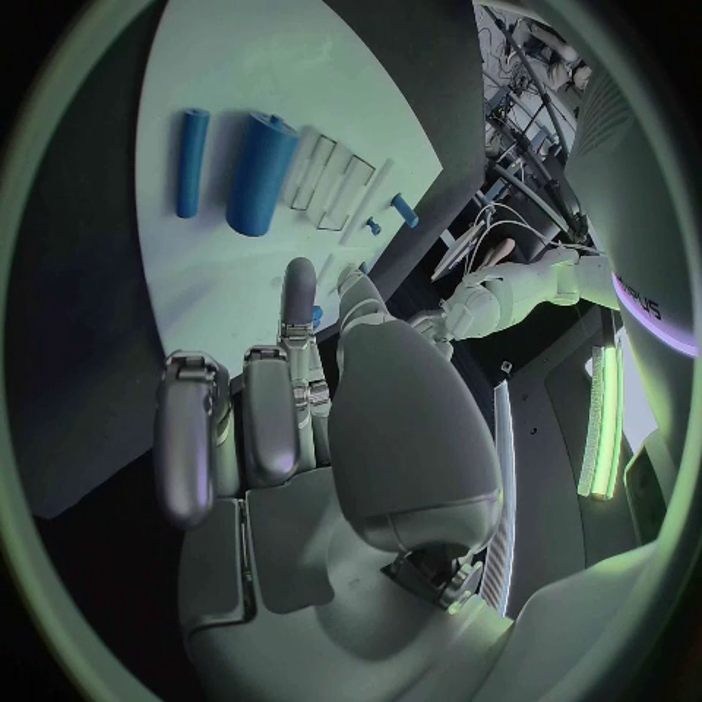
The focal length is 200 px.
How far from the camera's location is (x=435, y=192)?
33.2 centimetres

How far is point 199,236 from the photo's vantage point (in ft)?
0.370

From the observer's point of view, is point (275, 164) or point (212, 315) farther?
point (212, 315)

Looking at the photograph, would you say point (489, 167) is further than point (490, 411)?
No

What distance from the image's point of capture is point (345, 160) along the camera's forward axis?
13.4 centimetres

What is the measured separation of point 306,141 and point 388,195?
0.159 m

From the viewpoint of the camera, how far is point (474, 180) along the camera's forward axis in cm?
41.7

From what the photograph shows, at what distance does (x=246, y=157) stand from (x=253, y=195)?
20 millimetres

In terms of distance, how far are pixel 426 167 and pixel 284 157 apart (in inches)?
10.20

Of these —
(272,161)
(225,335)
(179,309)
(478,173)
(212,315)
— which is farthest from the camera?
(478,173)

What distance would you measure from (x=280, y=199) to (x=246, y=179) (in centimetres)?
5.6

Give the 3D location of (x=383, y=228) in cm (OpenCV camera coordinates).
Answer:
(6.5, -16.4, 30.7)

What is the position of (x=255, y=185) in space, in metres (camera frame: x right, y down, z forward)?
(-0.054, -0.080, 0.096)

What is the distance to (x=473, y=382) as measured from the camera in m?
2.074

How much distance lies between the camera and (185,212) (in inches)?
3.16

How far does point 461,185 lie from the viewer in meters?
0.388

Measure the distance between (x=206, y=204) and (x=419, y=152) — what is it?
10.11 inches

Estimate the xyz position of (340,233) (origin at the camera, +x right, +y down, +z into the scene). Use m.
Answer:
(-0.007, -0.122, 0.241)

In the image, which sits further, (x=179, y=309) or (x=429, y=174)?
(x=429, y=174)

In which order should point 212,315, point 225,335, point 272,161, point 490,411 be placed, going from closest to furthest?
point 272,161
point 212,315
point 225,335
point 490,411

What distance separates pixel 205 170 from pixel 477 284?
0.449 metres

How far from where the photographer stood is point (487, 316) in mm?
342

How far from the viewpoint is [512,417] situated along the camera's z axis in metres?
1.896
